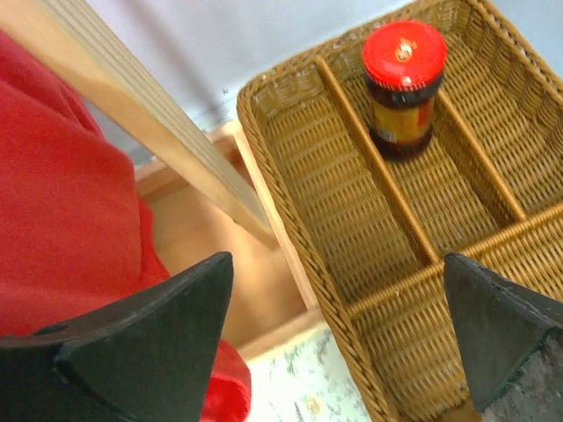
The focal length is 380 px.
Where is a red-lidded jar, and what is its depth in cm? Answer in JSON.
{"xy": [405, 53], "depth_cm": 29.4}
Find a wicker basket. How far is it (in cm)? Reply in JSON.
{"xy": [552, 166], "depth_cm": 38.9}
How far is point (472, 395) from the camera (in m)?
0.119
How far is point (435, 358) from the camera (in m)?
0.340
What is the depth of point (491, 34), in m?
0.411
